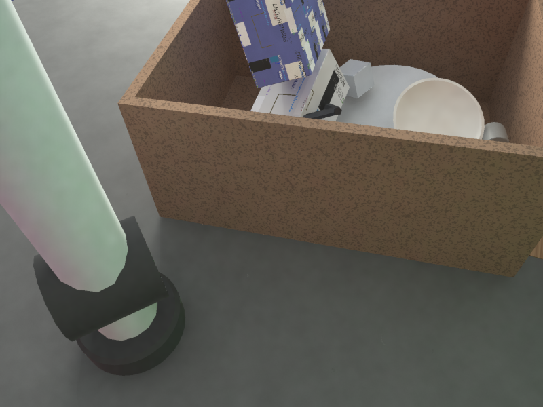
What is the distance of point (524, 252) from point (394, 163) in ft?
0.553

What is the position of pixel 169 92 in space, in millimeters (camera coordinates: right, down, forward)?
(-111, -121, 503)

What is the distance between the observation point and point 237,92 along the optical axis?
0.702 meters

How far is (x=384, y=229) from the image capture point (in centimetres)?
47.5

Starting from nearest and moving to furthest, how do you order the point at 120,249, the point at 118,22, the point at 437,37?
the point at 120,249 < the point at 437,37 < the point at 118,22

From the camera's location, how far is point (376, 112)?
1.977 feet

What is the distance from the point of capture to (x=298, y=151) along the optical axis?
16.51 inches

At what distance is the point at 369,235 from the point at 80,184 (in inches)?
11.94

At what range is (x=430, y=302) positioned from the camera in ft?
1.549

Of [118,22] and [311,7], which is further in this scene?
[118,22]

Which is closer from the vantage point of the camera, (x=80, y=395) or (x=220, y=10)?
(x=80, y=395)

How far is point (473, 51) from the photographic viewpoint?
60.9 cm

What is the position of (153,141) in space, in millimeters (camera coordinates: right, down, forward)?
(-116, -61, 456)

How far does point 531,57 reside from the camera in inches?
19.77

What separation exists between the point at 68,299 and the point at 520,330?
41.0 centimetres

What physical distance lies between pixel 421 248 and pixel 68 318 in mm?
340

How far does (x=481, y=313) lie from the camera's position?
462 millimetres
